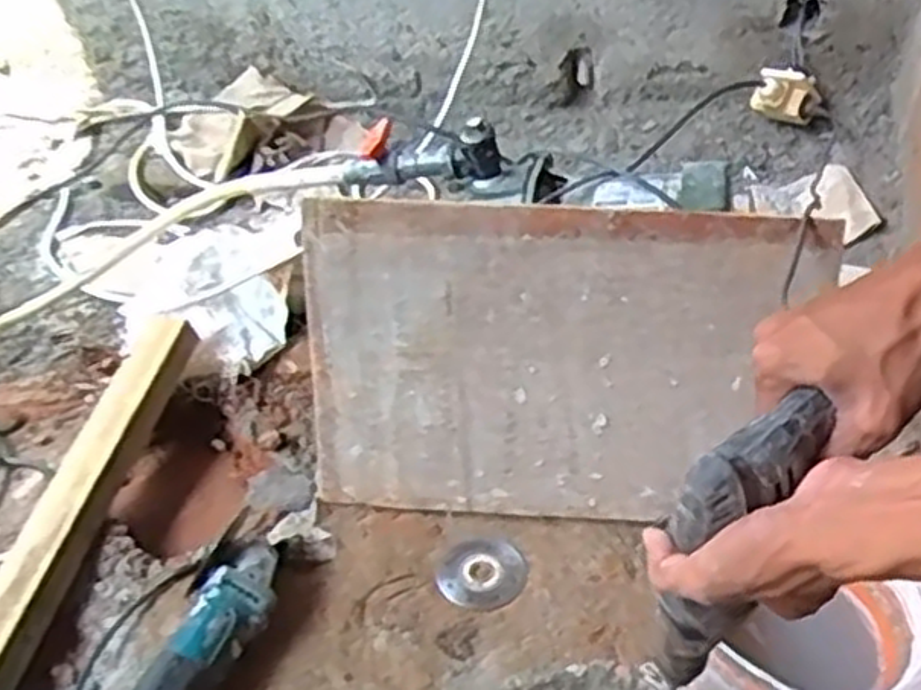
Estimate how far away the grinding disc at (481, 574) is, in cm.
104.7
